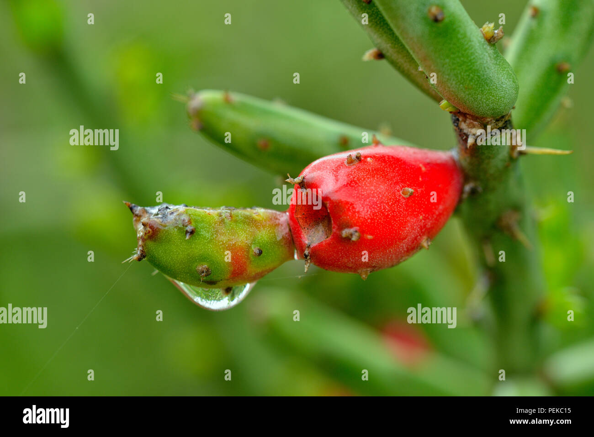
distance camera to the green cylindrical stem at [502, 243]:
94 mm
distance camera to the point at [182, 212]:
74 mm
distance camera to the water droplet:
79 mm
